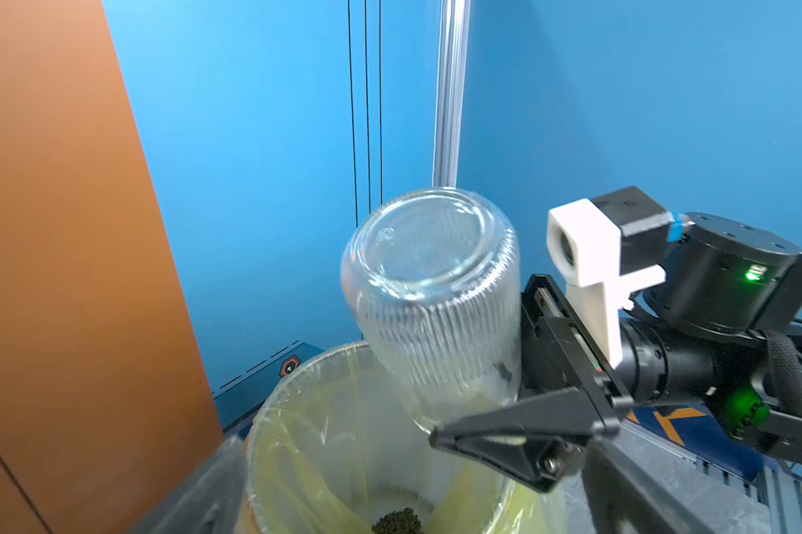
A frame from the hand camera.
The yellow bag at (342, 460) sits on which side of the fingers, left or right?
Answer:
Left
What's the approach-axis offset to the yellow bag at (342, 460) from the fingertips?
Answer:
23.2 centimeters
